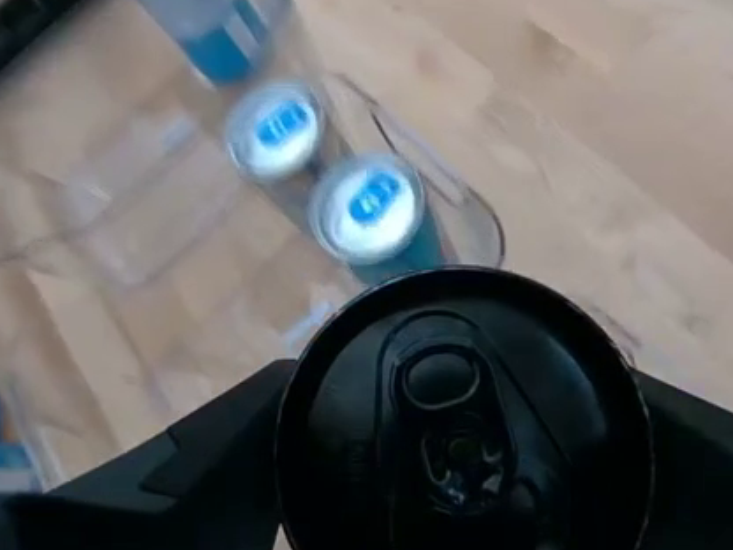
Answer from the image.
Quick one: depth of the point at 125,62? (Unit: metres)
0.529 metres.
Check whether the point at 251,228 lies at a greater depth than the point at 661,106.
Yes.
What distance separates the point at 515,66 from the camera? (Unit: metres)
0.402 metres.
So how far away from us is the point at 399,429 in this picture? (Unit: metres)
0.085 metres.
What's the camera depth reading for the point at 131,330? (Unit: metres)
0.436 metres.
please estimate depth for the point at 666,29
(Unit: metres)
0.374 metres.
